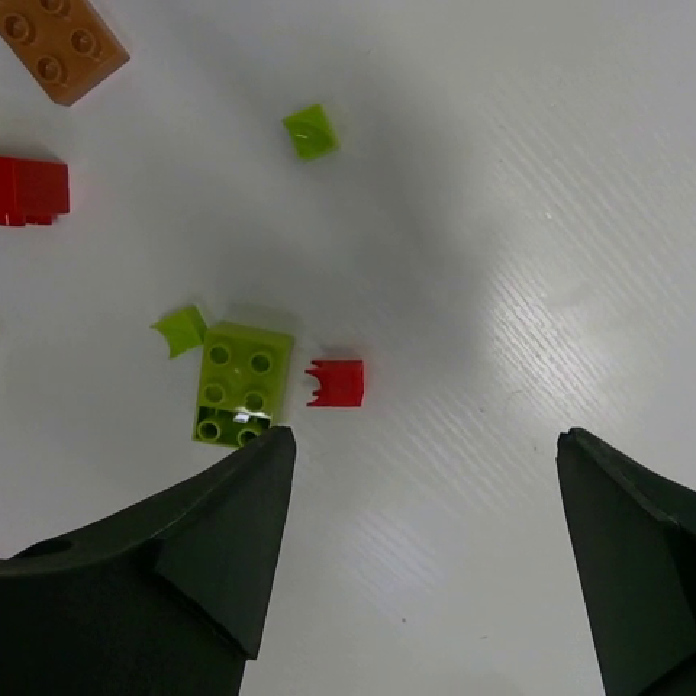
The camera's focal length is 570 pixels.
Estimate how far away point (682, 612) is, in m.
0.076
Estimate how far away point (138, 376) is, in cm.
24.2
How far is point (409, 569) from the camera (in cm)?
27.1
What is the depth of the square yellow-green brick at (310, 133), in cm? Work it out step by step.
True size ≈ 1.6 cm
Endpoints: (293, 142), (331, 124)
Apparent size = √((331 − 293)² + (142 − 124)²) = 42 px
Distance from the camera = focal length × true size / apparent size = 570 × 1.6 / 42 = 21.7 cm
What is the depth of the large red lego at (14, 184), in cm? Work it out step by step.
True size ≈ 2.3 cm
Endpoints: (10, 226), (17, 159)
Apparent size = √((17 − 10)² + (226 − 159)²) = 67 px
Distance from the camera = focal length × true size / apparent size = 570 × 2.3 / 67 = 19.6 cm
